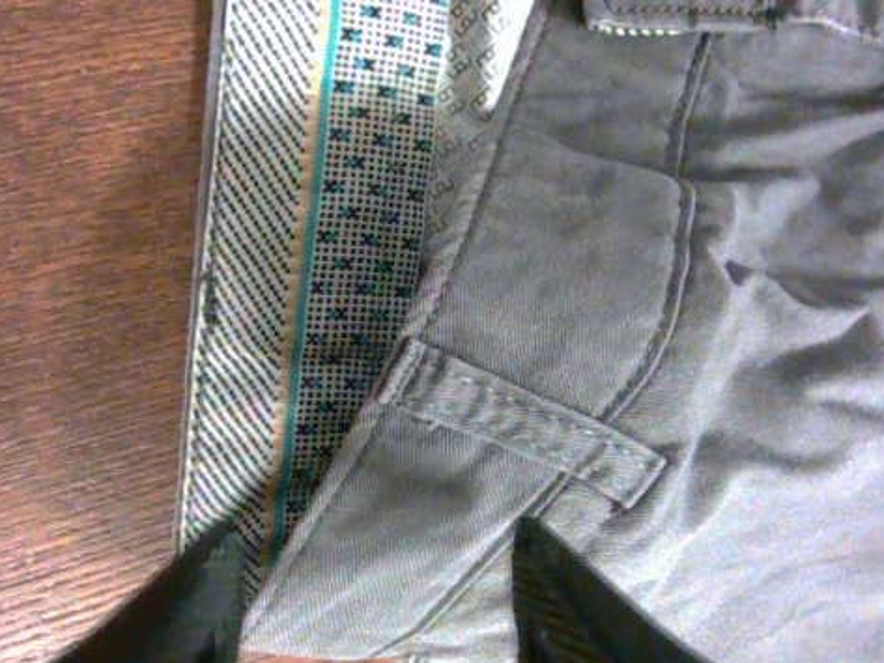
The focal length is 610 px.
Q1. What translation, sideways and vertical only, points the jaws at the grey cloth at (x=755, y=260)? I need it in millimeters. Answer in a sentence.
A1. Jog 91 mm to the right and 25 mm up.

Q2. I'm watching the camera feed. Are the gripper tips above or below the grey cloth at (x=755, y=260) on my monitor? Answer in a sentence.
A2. The gripper tips appear below the grey cloth at (x=755, y=260) in the photo.

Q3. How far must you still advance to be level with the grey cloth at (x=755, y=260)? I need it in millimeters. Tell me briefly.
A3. 68 mm from the fingertips.

